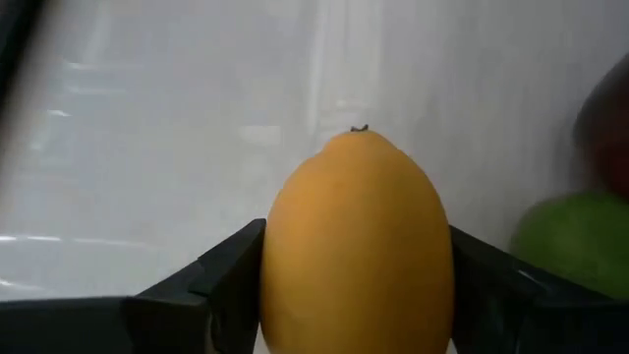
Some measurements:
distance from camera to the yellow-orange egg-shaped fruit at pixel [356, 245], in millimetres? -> 73
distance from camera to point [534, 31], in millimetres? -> 151
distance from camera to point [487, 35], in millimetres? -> 154
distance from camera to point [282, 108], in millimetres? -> 160
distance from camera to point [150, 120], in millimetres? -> 170
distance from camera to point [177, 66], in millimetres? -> 177
